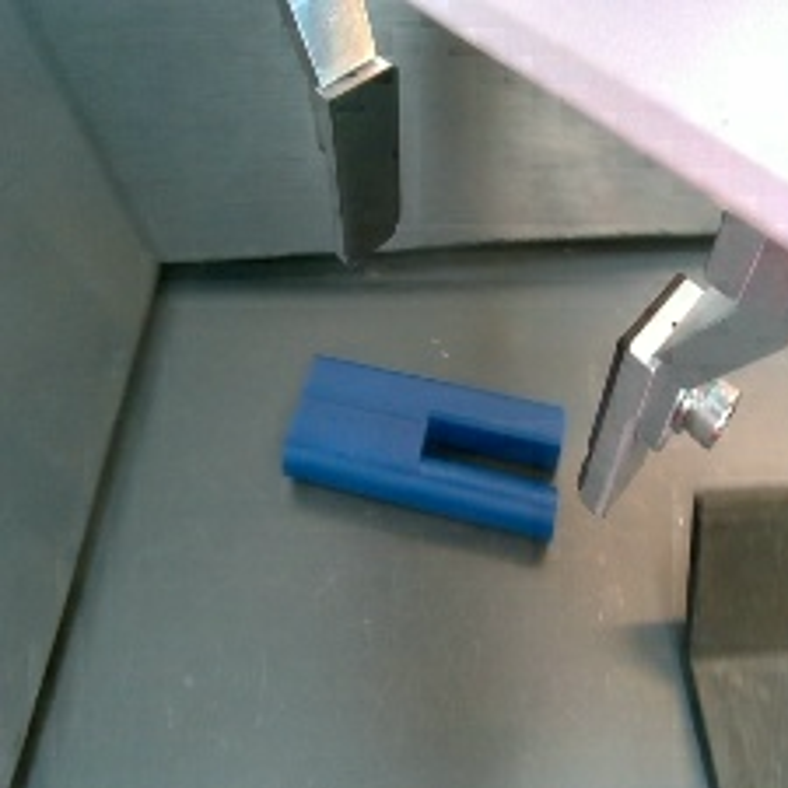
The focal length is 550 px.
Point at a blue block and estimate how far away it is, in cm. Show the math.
Position in the image: (436, 446)
Edges: (295, 414), (548, 472)
Size in pixels = sqrt((548 - 295)**2 + (472 - 414)**2) = 260 px
Physical size ~ 9.7 cm
Distance = focal length * physical size / size in pixels = 550 * 9.7 / 260 = 20.5 cm
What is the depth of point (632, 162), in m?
0.25
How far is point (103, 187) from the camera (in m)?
0.24
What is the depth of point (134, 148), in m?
0.24
